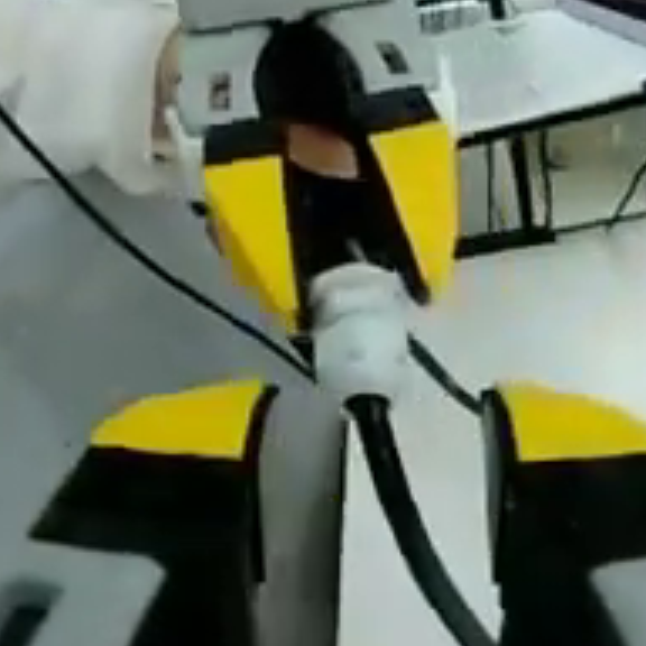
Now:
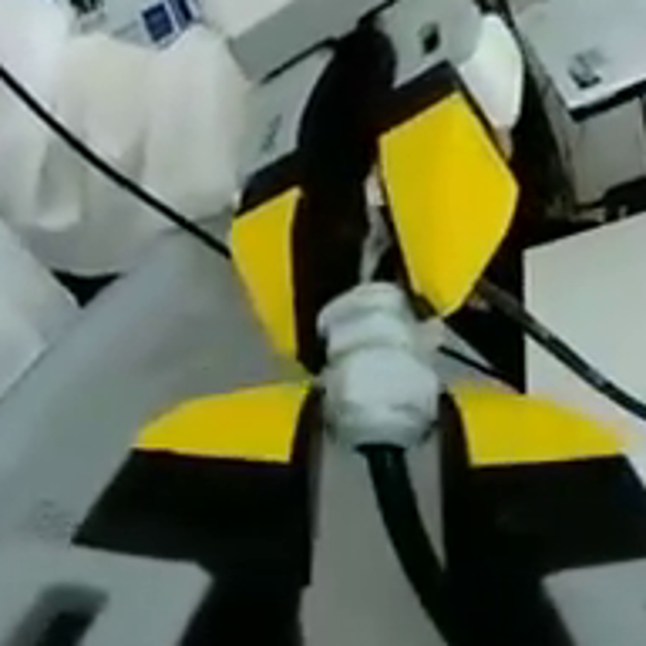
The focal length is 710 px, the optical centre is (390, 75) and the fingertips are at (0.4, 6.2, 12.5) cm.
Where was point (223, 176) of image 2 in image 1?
[102, 134]
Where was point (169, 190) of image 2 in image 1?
[44, 137]
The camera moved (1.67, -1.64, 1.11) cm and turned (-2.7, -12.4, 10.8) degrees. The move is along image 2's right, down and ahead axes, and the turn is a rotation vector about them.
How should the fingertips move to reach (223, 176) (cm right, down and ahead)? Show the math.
In image 1: (102, 134)
Lens distortion: too large to triangulate
Estimated depth: about 34.2 cm
Right of the camera: about -8.2 cm
Down from the camera: about 5.0 cm
Offset = (right, down, depth) - fingertips = (-8.2, 5.0, 34.2) - (0.4, 6.2, 12.5) = (-8.6, -1.2, 21.7) cm
Between the fingers? no
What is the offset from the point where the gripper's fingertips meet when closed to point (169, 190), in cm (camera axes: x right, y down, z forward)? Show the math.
In image 1: (44, 137)
Lens distortion: too large to triangulate
Estimated depth: about 34.5 cm
Right of the camera: about -11.2 cm
Down from the camera: about 5.8 cm
Offset = (right, down, depth) - fingertips = (-11.2, 5.8, 34.5) - (0.4, 6.2, 12.5) = (-11.6, -0.4, 22.0) cm
Between the fingers? no
